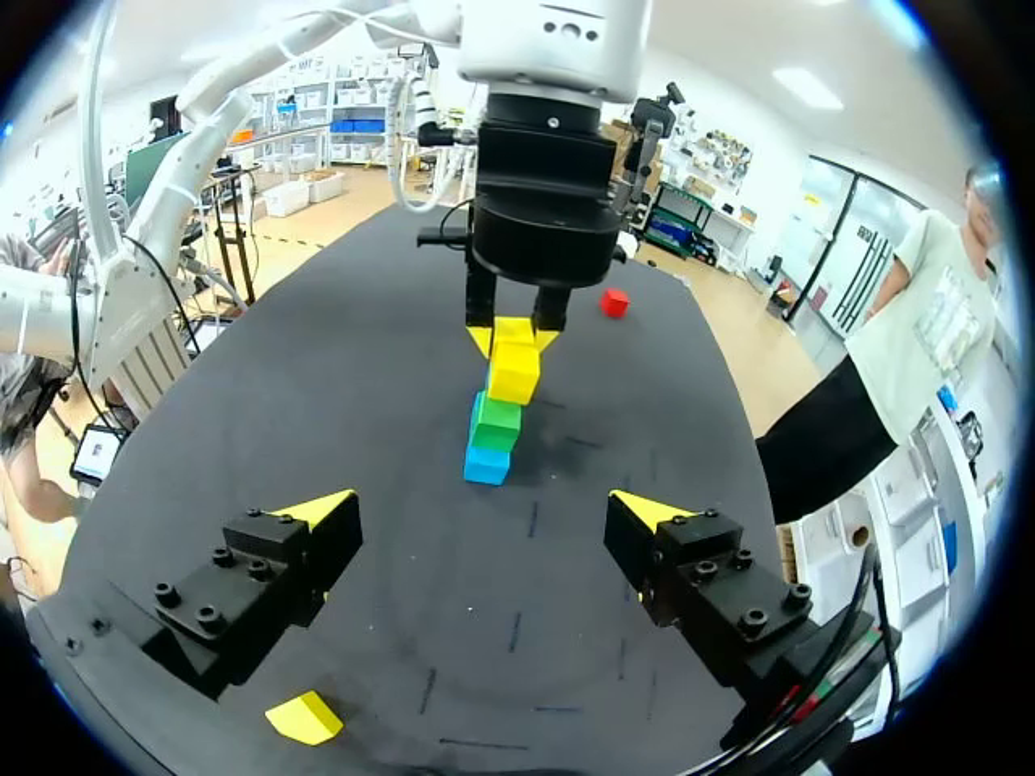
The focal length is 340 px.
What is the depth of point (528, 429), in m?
0.306
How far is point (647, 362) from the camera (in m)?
0.416
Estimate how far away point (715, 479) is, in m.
0.297
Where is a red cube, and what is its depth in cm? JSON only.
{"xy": [612, 303], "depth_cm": 46.6}
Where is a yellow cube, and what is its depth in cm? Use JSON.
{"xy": [515, 362], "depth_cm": 23.2}
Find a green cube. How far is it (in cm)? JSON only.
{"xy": [494, 419], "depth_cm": 23.3}
